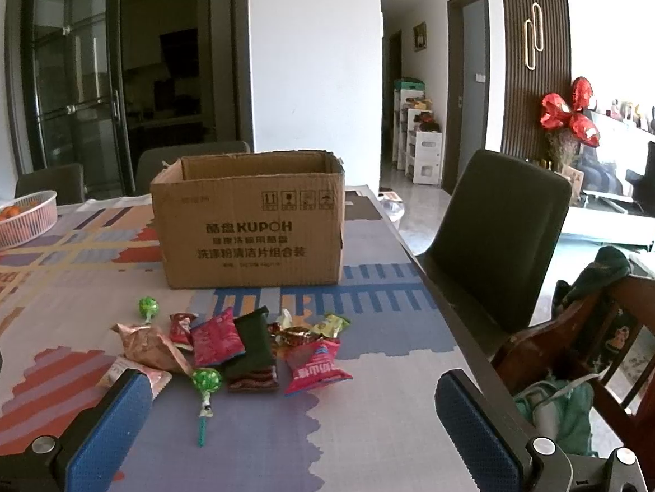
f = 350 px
How long would a straight line from the patterned cloth at x=355, y=462 to the cardboard box at x=237, y=219 be? [cm] Answer in a sentence.
Taking depth into account, the patterned cloth at x=355, y=462 and the cardboard box at x=237, y=219 are 28.9 centimetres apart.

What's the actual width across the cardboard box at x=237, y=219? [cm] Answer in a sentence.
The real-world width of the cardboard box at x=237, y=219 is close to 23.0 centimetres.

Tell me the distance from the viewpoint to the cardboard box at x=237, y=219. [cm] Answer in a sentence.
The range from the camera to the cardboard box at x=237, y=219 is 40.1 centimetres.

